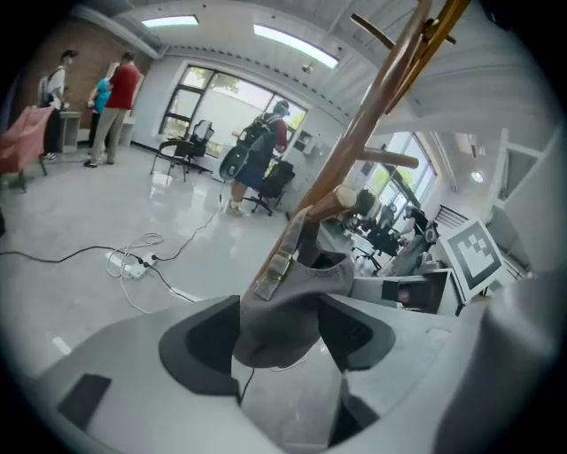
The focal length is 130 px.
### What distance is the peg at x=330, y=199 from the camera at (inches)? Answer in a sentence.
Along the camera's viewing axis, the peg at x=330, y=199 is 3.7 inches out.

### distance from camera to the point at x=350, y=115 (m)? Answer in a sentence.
Relative to the camera, the point at x=350, y=115 sits at a depth of 2.387 metres.

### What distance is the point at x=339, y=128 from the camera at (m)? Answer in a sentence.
The distance between the lens and the point at x=339, y=128 is 2.660 metres.

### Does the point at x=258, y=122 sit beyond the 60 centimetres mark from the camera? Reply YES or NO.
YES

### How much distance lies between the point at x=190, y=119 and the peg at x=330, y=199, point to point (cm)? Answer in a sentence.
distance from the point at x=190, y=119 to the peg at x=330, y=199 is roughly 423.8 centimetres

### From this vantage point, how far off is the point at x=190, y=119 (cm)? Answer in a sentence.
Along the camera's viewing axis, the point at x=190, y=119 is 237.7 centimetres out.

